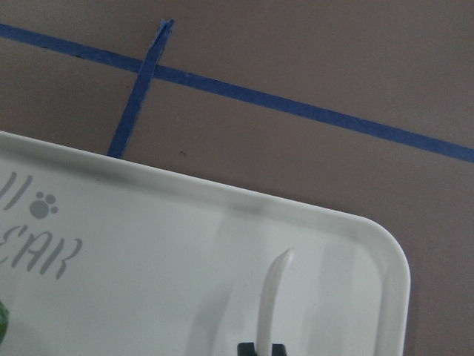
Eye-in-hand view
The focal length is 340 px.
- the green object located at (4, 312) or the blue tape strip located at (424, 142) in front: The green object
